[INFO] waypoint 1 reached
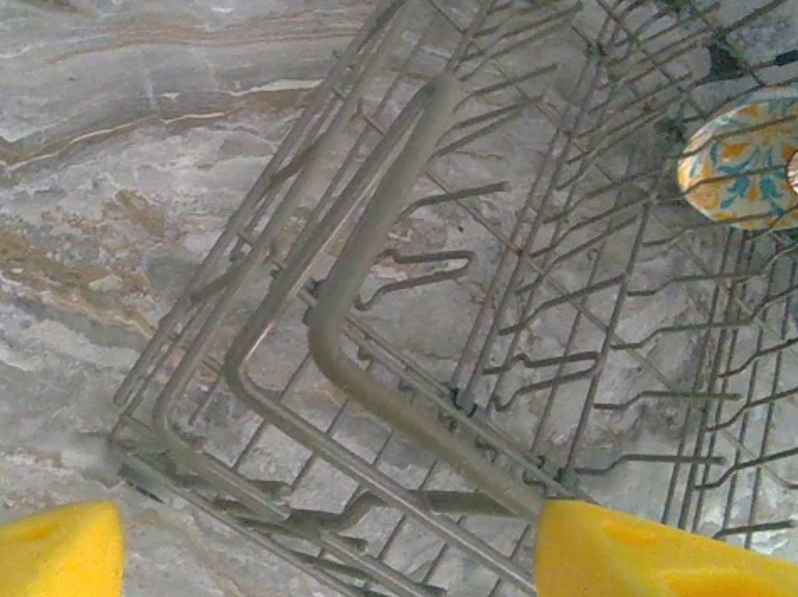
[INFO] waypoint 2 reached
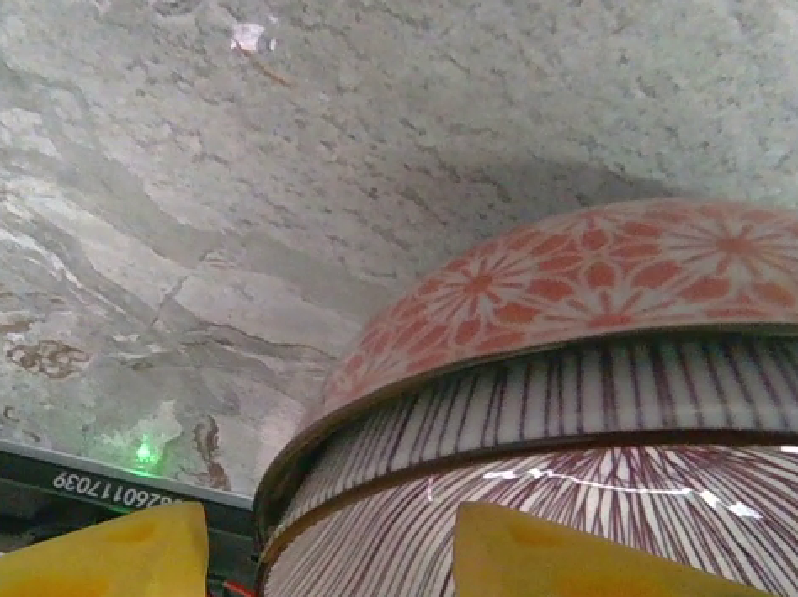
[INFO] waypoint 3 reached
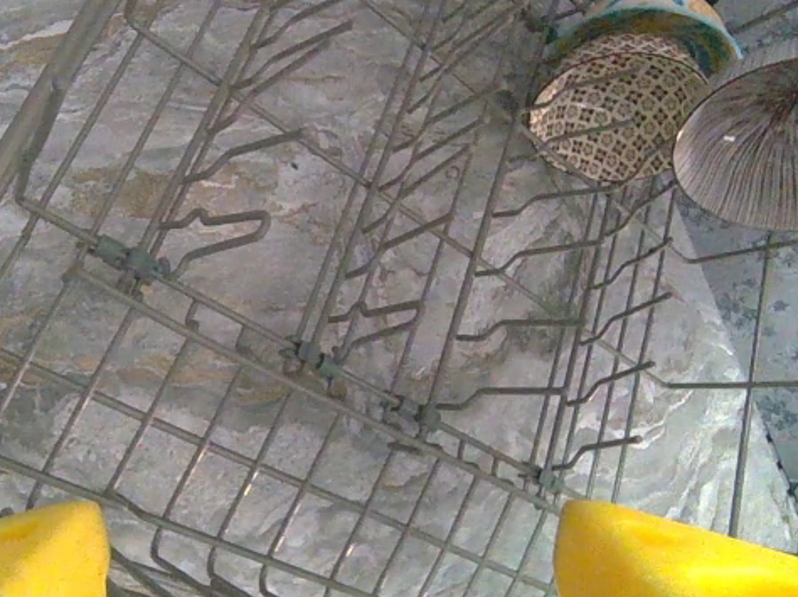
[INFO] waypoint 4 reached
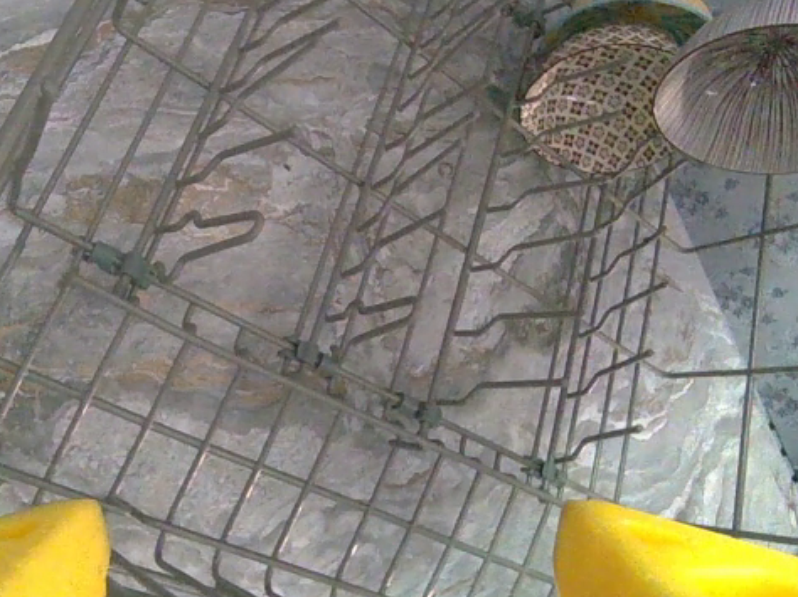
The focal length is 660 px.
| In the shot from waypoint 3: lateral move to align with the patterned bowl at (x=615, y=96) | Right: 19 centimeters |
